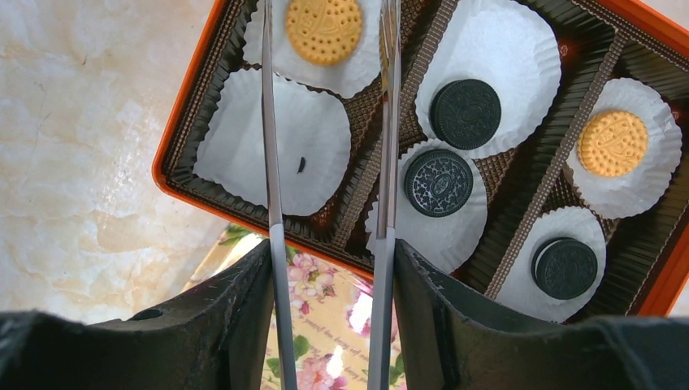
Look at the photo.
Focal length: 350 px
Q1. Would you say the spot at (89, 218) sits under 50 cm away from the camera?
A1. Yes.

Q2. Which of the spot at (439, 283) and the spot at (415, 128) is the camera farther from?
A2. I'd go with the spot at (415, 128).

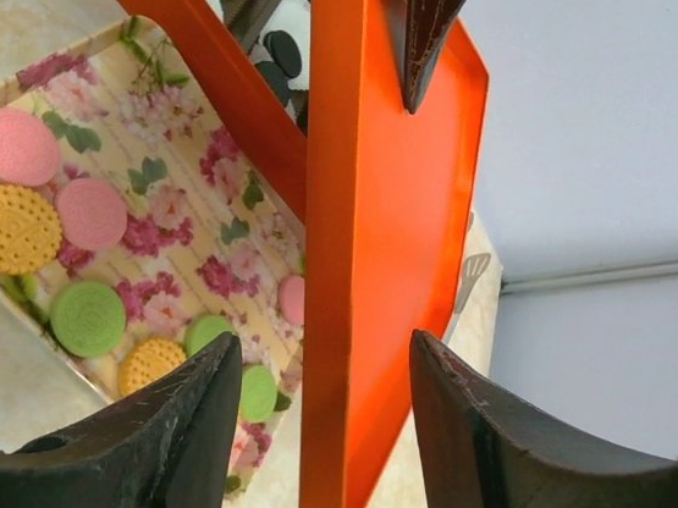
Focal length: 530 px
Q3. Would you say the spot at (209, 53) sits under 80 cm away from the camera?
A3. Yes.

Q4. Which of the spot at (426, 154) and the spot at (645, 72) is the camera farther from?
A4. I'd go with the spot at (645, 72).

